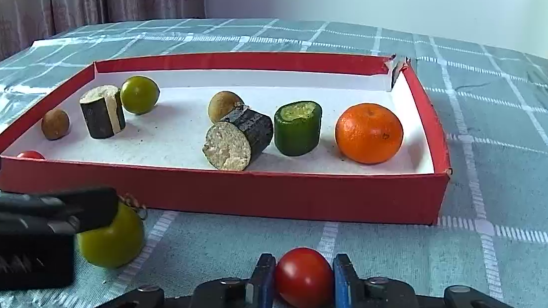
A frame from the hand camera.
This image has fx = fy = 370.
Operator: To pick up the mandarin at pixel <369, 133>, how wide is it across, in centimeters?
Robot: 4.5 centimeters
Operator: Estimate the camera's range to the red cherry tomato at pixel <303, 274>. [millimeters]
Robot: 131 millimeters
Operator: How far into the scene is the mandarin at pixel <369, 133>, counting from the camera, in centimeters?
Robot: 23.4 centimeters
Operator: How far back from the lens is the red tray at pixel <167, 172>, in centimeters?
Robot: 18.8 centimeters
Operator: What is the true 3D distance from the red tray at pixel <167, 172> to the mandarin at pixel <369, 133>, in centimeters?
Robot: 12.5 centimeters
